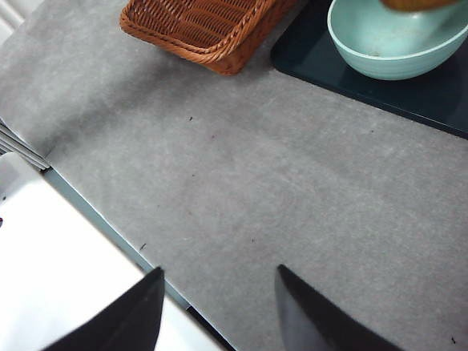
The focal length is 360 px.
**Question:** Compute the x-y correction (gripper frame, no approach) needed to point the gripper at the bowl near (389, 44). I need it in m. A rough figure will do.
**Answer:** 0.17 m right, then 0.08 m up

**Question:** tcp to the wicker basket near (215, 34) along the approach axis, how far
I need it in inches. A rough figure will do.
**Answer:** 15 in

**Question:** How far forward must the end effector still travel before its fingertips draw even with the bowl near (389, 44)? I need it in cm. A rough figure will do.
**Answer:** 28 cm

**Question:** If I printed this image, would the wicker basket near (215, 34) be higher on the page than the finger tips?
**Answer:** yes

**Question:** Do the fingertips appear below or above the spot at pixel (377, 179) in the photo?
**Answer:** below

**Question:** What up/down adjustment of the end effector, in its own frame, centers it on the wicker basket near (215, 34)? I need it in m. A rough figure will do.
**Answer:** 0.09 m up

